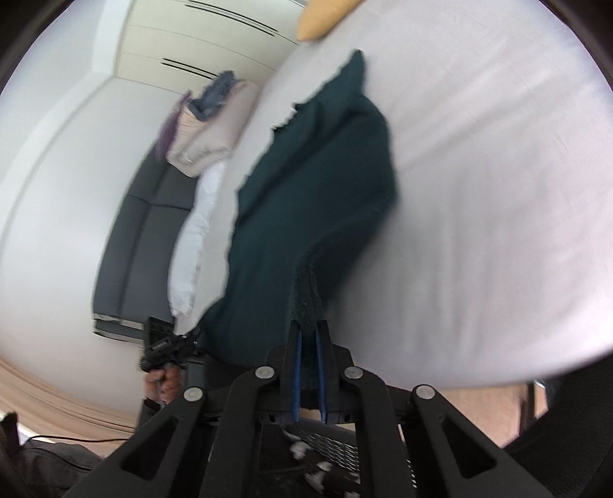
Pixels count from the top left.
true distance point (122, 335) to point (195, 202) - 980 millimetres
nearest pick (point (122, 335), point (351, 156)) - Point (351, 156)
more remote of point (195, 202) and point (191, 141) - Point (195, 202)
